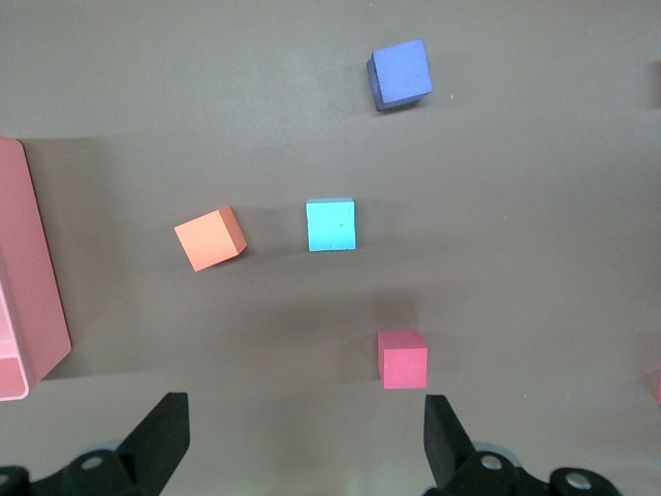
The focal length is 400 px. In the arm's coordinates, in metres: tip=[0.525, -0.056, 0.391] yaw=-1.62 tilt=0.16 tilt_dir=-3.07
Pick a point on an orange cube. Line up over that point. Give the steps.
Orange cube: pixel (212, 238)
Where the gripper would land: (319, 236)
Error right in the picture ≈ -0.131 m
Error up in the picture ≈ 0.002 m
Picture right, in the arm's axes = (cos(yaw), sin(yaw)) = (cos(-1.62), sin(-1.62)) = (-0.049, -0.999)
Picture up, in the arm's axes = (-sin(yaw), cos(yaw)) = (0.999, -0.049)
Move = error right · picture right + error up · picture up = -0.131 · (-0.049, -0.999) + 0.002 · (0.999, -0.049) = (0.008, 0.131) m
New position = tip + move = (0.525, -0.056) + (0.008, 0.131) = (0.533, 0.075) m
Distance to move = √(0.008² + 0.131²) = 0.131 m
Lined up before the move (within 0.02 m)? 0.131 ≥ 0.02, so no
